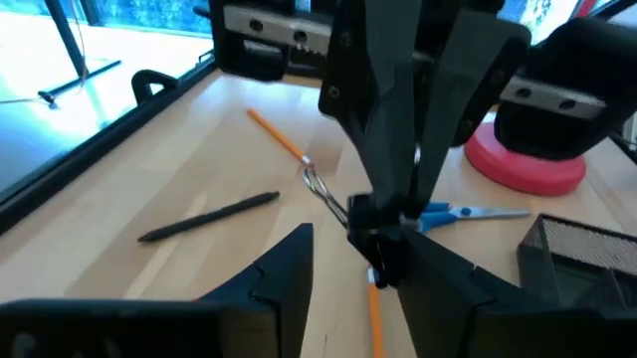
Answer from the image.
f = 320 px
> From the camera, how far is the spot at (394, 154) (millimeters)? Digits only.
98
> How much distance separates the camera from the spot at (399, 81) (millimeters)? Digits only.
111
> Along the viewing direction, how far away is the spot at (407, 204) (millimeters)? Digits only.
95
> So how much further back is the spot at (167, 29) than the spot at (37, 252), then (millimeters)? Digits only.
3070
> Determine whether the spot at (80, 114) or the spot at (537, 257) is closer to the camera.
spot at (537, 257)
